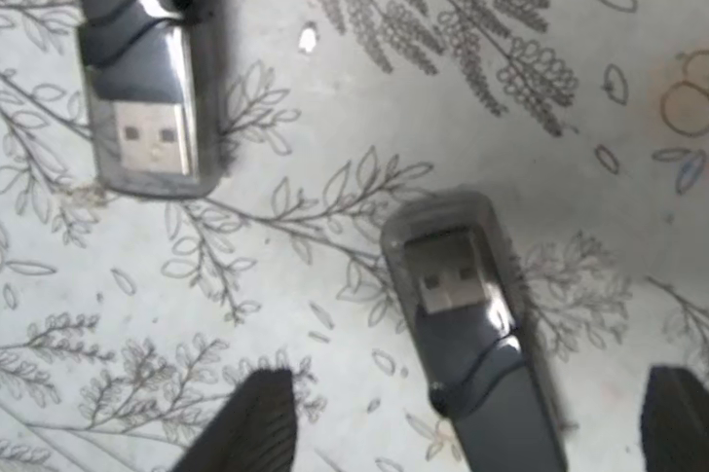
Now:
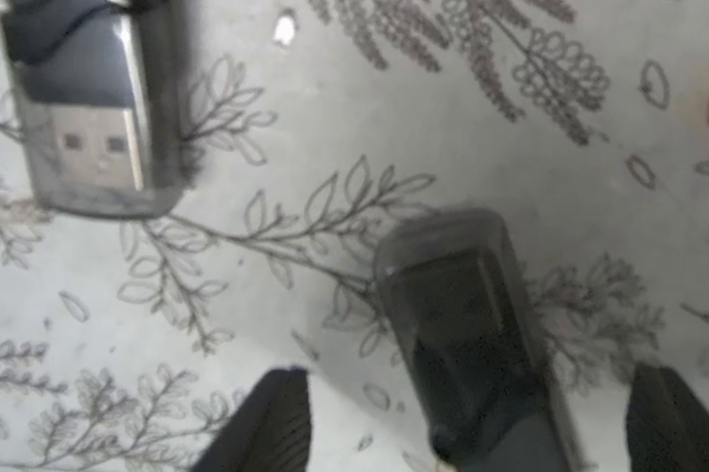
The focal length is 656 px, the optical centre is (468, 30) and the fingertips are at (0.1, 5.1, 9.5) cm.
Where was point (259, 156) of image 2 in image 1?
[285, 147]
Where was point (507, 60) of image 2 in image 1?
[493, 65]
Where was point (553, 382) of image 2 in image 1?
[537, 348]
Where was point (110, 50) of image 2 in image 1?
[165, 55]
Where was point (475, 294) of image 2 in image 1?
[467, 265]
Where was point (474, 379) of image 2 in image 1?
[466, 343]
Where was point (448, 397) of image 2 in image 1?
[444, 359]
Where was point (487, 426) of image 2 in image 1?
[476, 383]
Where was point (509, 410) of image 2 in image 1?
[495, 368]
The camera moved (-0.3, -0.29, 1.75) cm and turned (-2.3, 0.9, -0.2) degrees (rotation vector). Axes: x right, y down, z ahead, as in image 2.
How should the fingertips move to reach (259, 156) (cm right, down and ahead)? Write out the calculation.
Same point in image 1: (285, 147)
Lens distortion: small
Corrected for the turn = (285, 147) rotated by (2.3, -0.9, 0.2) degrees = (275, 120)
Parallax in y = 120 - 156 = -36 px
Pixels from centre = 120 - 30 = 90 px
Depth = (focal length * move down - pixels from centre * move ahead) / parallax = (656 * (-0.29) - 90 * 1.75) / (-36) = (-190.24 - 157.5) / (-36) = -347.74 / (-36) = 9.7 cm
Right of the camera ≈ -3.1 cm
Down from the camera ≈ 1.7 cm
Offset = (right, down, depth) - fingertips = (-3.1, 1.7, 9.7) - (0.1, 5.1, 9.5) = (-3.2, -3.4, 0.2) cm
Between the fingers? no
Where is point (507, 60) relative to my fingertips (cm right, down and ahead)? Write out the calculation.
Same point in image 1: (493, 65)
Lens distortion: small
Corrected for the turn = (493, 65) rotated by (2.3, -0.9, 0.2) degrees = (483, 39)
Parallax in x = 483 - 507 = -24 px
Pixels from centre = 483 - 468 = 15 px
Depth = (focal length * move right - pixels from centre * move ahead) / parallax = (656 * (-0.3) - 15 * 1.75) / (-24) = (-196.8 - 26.25) / (-24) = -223.05 / (-24) = 9.3 cm
Right of the camera = (x - centre x) * depth / focal length = (507 - 468) * 9.3 / 656 = 0.6 cm
Down from the camera = (y - centre y) * depth / focal length = (60 - 30) * 9.3 / 656 = 0.4 cm
Offset = (right, down, depth) - fingertips = (0.6, 0.4, 9.3) - (0.1, 5.1, 9.5) = (0.5, -4.7, -0.2) cm
Between the fingers? no
